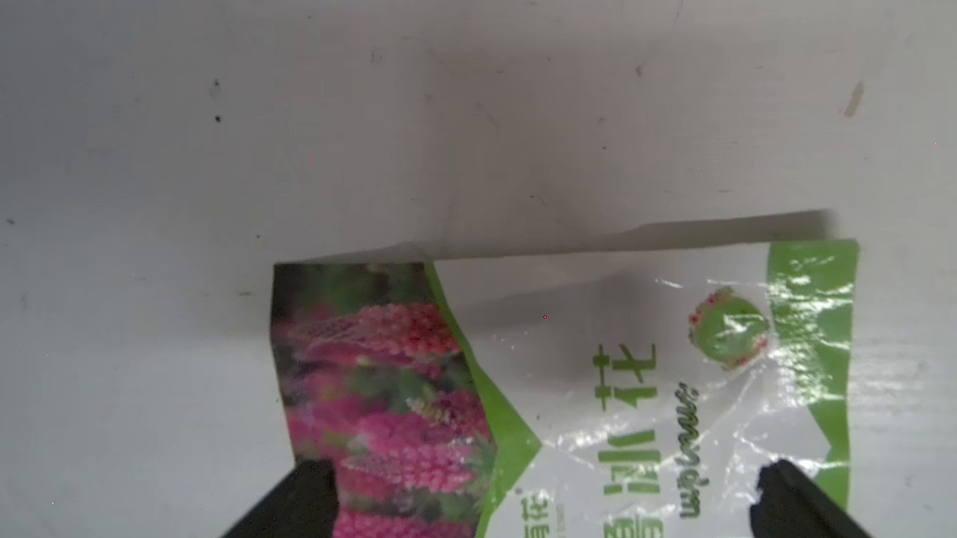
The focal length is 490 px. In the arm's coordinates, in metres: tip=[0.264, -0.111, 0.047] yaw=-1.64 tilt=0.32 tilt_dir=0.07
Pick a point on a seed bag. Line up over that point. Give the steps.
Seed bag: at (550, 410)
Spot straight below the gripper: (551, 384)
Error right in the picture ≈ -0.001 m
Error up in the picture ≈ -0.007 m
Picture right, in the arm's axes = (cos(yaw), sin(yaw)) = (cos(-1.64), sin(-1.64)) = (-0.069, -0.998)
Picture up, in the arm's axes = (-sin(yaw), cos(yaw)) = (0.998, -0.069)
Move = error right × picture right + error up × picture up = -0.001 × (-0.069, -0.998) + (-0.007) × (0.998, -0.069) = (-0.007, 0.001) m
Goal = tip + move = (0.264, -0.111) + (-0.007, 0.001) = (0.257, -0.110) m
Length of the move = √((-0.007)² + 0.001²) = 0.007 m
Lined up already (within 0.02 m)? 0.007 < 0.02, so yes
